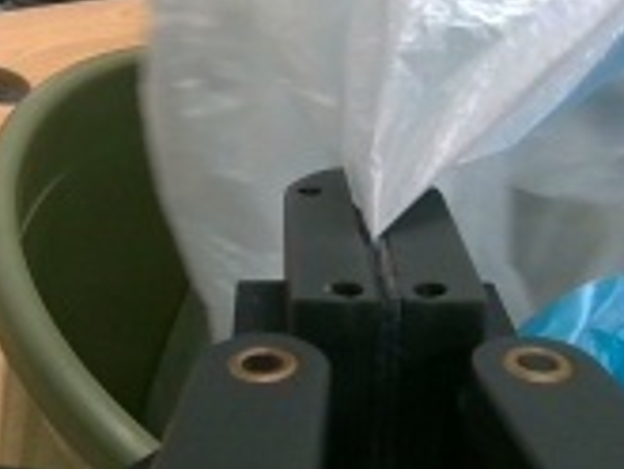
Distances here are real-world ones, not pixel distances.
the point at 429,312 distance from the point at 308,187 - 3.8 cm
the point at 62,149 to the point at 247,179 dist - 10.5 cm
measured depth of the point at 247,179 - 15.4 cm
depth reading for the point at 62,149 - 23.8 cm
